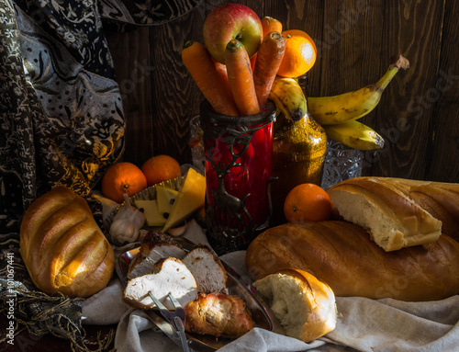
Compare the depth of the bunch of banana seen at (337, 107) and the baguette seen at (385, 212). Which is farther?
the bunch of banana
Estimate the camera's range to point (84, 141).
109.3 centimetres
